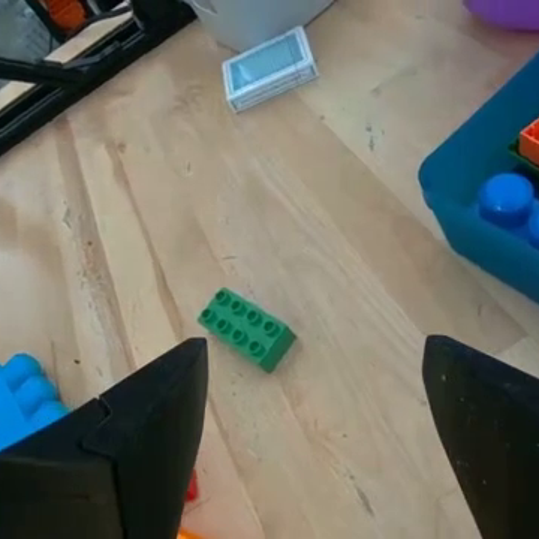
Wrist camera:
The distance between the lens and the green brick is 0.32 m.
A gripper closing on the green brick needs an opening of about 0.03 m.
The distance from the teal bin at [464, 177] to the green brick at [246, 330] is 0.17 m.
